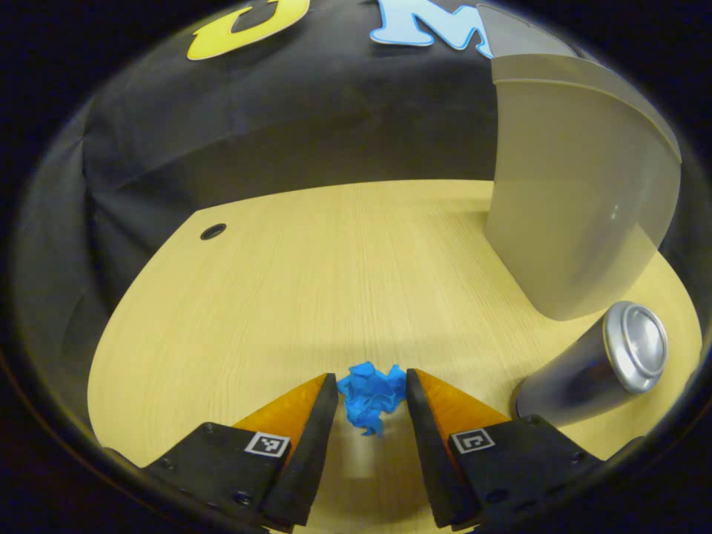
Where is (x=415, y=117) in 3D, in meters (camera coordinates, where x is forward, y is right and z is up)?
(0.375, 0.115, 0.344)

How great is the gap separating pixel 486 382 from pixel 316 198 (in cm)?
44.1

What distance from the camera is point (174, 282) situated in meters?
0.29

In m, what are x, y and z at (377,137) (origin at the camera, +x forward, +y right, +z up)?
(0.412, 0.039, 0.300)

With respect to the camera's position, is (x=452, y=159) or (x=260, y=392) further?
(x=452, y=159)

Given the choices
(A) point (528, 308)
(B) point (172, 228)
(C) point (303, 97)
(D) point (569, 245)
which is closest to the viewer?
(D) point (569, 245)

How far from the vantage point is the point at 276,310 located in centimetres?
23.8

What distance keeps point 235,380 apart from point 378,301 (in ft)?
0.55

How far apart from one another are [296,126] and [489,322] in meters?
0.49

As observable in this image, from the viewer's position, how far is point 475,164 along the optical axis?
44.9 cm

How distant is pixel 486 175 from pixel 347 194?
34.7 cm

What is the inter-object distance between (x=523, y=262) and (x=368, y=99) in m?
0.42

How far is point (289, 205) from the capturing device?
43.8 cm

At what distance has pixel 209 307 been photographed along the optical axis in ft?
0.80

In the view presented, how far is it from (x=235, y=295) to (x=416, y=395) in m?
0.24

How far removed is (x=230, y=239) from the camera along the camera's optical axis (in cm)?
36.3

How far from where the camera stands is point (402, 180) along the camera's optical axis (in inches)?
19.31

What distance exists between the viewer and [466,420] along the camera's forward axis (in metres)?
0.07

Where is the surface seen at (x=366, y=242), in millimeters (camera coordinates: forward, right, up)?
(319, 15, 37)

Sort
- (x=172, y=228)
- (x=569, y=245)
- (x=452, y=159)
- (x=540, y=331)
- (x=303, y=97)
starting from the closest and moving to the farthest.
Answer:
(x=569, y=245), (x=540, y=331), (x=303, y=97), (x=452, y=159), (x=172, y=228)

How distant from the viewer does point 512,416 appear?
0.400 feet

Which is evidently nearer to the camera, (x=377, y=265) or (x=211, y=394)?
(x=211, y=394)

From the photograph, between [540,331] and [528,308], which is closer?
[540,331]
